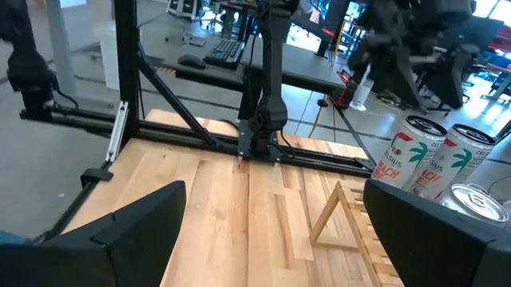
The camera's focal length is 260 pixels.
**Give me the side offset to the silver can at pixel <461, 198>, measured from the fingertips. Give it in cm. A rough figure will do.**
right by 22 cm

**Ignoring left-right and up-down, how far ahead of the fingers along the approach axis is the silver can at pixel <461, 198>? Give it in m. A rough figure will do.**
0.15 m

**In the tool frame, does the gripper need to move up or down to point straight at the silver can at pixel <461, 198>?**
down

